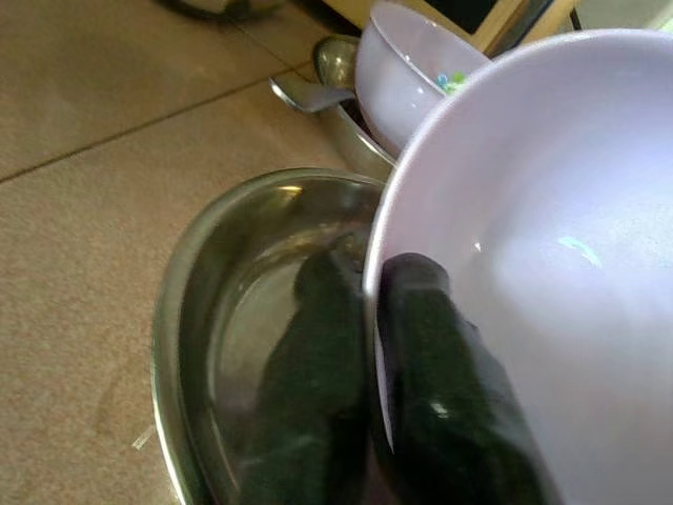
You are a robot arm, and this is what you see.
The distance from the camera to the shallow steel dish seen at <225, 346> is 5.6 inches.
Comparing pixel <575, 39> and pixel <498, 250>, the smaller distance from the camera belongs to pixel <575, 39>.
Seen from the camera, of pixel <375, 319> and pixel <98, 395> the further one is pixel <98, 395>.
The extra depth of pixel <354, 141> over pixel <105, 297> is 3.3 inches.
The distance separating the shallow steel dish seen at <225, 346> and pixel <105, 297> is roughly 1.6 inches.
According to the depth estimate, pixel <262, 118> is 9.3 inches from the camera.
